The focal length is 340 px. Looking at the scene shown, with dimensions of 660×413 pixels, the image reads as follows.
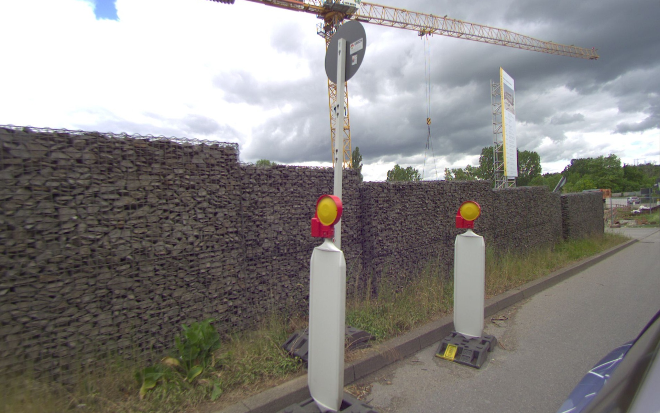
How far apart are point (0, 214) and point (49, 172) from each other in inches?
15.4

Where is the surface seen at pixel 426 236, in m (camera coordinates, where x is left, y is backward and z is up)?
(-1.67, -5.67, -0.55)

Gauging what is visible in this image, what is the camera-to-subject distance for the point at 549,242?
28.2 feet

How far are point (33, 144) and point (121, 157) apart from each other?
549mm

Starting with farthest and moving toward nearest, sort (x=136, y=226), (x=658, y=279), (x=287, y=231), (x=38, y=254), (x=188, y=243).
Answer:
(x=658, y=279), (x=287, y=231), (x=188, y=243), (x=136, y=226), (x=38, y=254)

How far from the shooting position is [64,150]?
2.55m

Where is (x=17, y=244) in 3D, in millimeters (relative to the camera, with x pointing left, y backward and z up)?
(2128, -2358, -281)

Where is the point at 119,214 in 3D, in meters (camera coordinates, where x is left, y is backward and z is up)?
(1.67, -2.77, -0.10)

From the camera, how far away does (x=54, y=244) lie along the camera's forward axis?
8.15ft

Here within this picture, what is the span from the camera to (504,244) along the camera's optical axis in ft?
25.1

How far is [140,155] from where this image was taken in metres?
2.91

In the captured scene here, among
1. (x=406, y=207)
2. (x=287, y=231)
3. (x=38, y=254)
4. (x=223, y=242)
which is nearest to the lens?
(x=38, y=254)

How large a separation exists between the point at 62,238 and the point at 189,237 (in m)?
0.93

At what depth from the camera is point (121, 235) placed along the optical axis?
2.74 meters

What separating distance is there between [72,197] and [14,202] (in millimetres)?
327

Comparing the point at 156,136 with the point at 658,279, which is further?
the point at 658,279

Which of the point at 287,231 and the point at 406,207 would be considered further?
the point at 406,207

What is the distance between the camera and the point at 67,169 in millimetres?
2557

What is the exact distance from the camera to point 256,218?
150 inches

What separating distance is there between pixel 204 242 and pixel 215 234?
143 mm

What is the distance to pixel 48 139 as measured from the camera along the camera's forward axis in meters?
2.50

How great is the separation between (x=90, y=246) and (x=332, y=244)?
271cm

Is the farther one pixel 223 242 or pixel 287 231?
pixel 287 231
